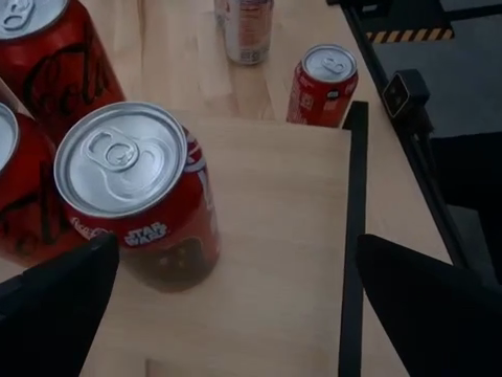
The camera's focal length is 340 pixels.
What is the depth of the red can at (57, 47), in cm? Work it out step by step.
Physical size: about 6.0 cm
Opposite edges: (5, 82), (92, 24)
Size in the image = sqrt((92 - 5)^2 + (82 - 24)^2) = 105 px
Distance = focal length * physical size / size in the image = 340 * 6.0 / 105 = 19.4 cm
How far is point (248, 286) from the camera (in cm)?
22.8
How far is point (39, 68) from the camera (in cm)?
18.7
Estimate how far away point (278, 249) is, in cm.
23.8
